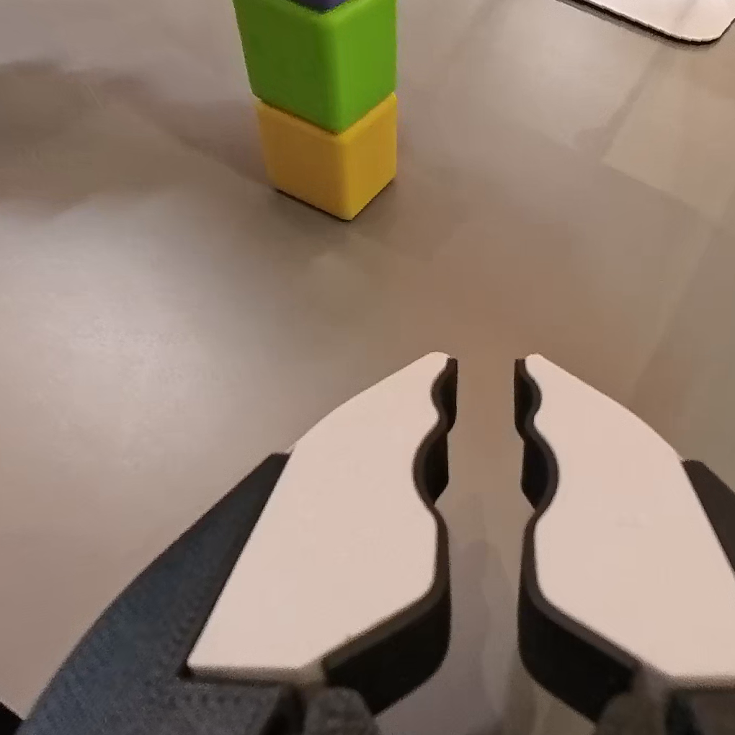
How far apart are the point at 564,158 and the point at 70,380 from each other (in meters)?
0.24

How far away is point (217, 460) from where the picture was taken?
201 millimetres

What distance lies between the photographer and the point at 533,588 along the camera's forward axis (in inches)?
2.74

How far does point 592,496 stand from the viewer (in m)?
0.08

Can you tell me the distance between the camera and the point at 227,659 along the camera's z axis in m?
0.07

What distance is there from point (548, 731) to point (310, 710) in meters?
0.12

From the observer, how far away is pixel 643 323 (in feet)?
0.74

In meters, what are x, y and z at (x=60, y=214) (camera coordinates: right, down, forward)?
(-0.118, -0.060, 0.270)

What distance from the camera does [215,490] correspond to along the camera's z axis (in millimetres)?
195

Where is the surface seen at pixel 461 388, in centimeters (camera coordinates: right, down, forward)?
(3.7, 0.9, 21.2)

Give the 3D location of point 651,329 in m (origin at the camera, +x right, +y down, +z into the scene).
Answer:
(0.120, -0.015, 0.224)

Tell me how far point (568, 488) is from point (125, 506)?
0.15 metres

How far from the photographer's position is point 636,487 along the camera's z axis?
0.270 ft

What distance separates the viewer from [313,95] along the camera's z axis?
22.3 centimetres

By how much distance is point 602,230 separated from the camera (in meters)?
0.26
